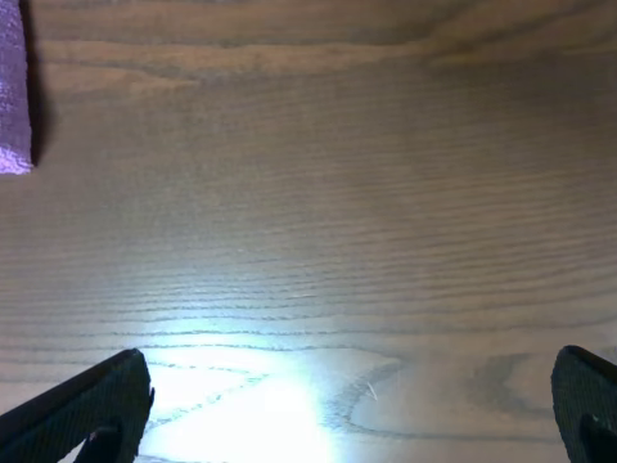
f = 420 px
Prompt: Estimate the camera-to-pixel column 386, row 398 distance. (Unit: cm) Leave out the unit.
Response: 26.0

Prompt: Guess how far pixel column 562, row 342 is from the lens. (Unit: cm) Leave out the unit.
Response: 24.8

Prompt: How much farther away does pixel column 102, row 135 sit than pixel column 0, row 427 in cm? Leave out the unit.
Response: 19.7

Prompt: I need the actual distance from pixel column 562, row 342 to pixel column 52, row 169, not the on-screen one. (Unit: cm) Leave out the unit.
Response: 33.4

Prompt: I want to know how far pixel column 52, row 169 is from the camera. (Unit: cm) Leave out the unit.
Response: 26.8

